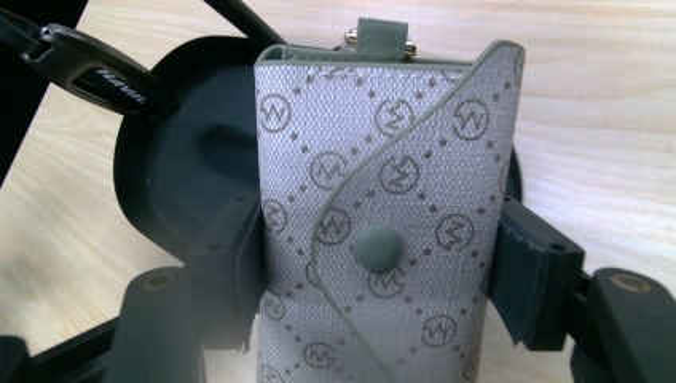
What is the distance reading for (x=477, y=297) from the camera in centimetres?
8.1

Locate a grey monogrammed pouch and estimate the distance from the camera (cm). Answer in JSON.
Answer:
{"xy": [383, 198], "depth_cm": 7.5}

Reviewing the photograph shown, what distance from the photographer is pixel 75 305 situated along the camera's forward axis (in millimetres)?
298

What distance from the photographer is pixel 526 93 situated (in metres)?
0.18

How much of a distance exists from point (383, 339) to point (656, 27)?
0.626 feet

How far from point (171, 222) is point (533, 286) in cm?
26.0

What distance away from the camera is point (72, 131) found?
0.36 metres

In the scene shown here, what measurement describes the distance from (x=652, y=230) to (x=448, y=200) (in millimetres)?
130

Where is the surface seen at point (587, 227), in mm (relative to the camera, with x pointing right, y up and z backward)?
(113, -16, -155)

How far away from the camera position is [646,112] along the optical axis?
154 mm

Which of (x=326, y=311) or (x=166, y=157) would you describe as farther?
(x=166, y=157)

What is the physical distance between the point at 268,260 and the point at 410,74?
2.10 inches

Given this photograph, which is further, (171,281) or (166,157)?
(166,157)

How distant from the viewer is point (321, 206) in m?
0.08

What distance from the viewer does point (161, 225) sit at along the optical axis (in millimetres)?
265

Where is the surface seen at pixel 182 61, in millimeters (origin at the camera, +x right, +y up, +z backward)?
(-123, 103, -274)

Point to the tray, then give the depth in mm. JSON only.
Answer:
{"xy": [182, 168], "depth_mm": 276}

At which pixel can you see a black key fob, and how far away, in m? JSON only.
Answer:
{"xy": [96, 75], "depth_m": 0.206}

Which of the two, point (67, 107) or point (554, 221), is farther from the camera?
point (67, 107)

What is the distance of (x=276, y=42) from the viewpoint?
7.60 inches
